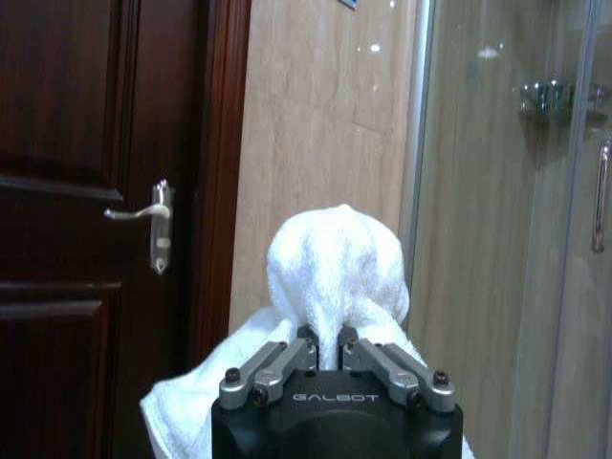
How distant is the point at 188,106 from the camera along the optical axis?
69.4 centimetres

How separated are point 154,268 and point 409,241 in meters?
0.656

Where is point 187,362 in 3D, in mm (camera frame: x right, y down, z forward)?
(-252, 202, 649)

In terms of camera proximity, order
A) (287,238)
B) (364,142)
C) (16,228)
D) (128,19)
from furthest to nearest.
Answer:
(364,142), (128,19), (16,228), (287,238)

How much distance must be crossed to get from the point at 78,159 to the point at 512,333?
933 millimetres

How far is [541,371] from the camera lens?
0.619m

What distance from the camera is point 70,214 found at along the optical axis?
610mm

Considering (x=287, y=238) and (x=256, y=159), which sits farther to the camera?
(x=256, y=159)

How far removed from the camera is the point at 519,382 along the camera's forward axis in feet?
2.137

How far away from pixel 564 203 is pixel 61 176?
975 mm

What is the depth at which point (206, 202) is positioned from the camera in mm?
632

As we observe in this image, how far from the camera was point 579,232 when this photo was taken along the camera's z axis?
0.582 meters

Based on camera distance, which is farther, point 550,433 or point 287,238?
point 550,433

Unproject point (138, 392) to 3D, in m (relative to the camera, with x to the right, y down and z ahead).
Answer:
(-0.366, 0.256, 0.668)

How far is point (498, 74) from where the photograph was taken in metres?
0.730

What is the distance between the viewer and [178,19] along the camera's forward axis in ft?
2.244

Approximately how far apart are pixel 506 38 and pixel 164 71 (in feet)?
2.541

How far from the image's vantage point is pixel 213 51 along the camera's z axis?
636mm

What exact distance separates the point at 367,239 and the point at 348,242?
0.017m

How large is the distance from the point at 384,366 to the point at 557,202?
0.655 metres

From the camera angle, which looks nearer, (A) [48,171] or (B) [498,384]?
(A) [48,171]

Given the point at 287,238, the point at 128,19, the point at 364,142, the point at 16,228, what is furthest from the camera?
the point at 364,142

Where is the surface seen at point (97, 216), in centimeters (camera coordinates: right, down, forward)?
(-42.8, -2.6, 62.9)
